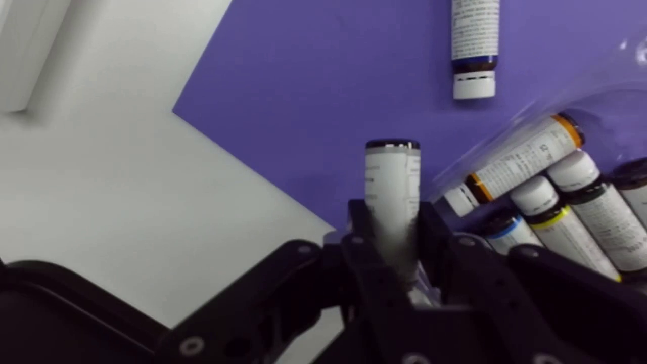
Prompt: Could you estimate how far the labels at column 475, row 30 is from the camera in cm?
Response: 19.5 centimetres

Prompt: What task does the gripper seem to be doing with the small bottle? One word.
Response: Picking

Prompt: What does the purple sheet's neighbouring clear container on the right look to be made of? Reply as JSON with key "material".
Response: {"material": "clear plastic"}

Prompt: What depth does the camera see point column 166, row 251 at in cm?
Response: 27.9 centimetres

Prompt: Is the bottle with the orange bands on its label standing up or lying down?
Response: It's lying on its side.

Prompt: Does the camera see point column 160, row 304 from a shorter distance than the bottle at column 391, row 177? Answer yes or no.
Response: no

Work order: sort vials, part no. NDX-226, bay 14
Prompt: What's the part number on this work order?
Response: NDX-226

